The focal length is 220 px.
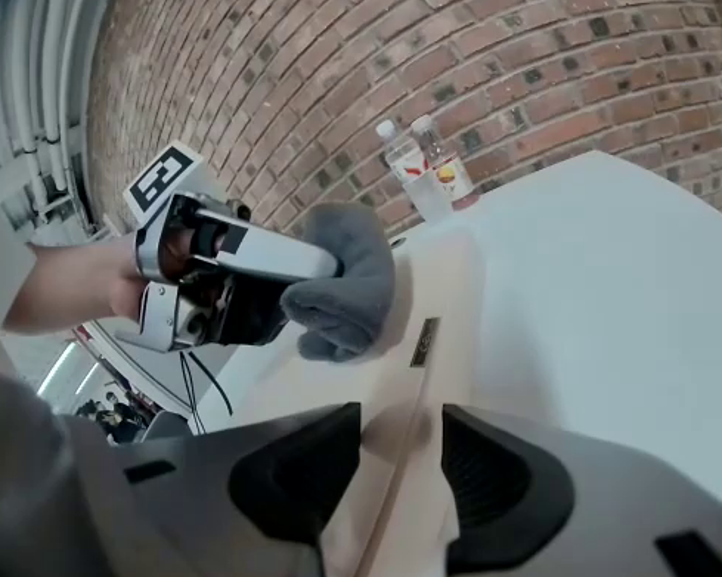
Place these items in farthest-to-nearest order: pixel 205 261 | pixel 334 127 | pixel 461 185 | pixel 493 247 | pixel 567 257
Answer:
pixel 334 127 > pixel 461 185 > pixel 493 247 > pixel 567 257 > pixel 205 261

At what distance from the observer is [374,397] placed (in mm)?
113

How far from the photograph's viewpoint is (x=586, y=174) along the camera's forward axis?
0.22m

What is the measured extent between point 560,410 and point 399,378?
0.351 feet

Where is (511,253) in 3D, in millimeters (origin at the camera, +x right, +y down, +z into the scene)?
(181, -45, 231)

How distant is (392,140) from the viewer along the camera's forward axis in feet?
1.25

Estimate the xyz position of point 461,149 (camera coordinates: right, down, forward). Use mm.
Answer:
(204, -300, 400)

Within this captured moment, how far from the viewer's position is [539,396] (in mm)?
111

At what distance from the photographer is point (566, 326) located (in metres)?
0.13

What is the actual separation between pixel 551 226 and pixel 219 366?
1.38m

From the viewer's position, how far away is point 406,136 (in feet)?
1.23

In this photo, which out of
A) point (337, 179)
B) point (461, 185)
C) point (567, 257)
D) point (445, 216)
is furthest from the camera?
point (337, 179)

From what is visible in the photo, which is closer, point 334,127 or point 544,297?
point 544,297

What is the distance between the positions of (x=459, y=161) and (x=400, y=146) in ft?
0.40

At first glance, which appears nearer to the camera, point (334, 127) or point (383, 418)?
point (383, 418)

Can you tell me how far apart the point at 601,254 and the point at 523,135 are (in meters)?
0.36

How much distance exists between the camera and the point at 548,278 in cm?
16.9

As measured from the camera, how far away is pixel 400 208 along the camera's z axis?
54.2cm

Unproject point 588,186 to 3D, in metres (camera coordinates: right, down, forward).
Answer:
(0.314, -0.150, 0.202)

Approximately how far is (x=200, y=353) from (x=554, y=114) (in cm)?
154.9

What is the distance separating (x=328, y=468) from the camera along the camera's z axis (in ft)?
0.24

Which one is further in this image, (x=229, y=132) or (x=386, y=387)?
(x=229, y=132)

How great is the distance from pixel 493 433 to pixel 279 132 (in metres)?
0.71
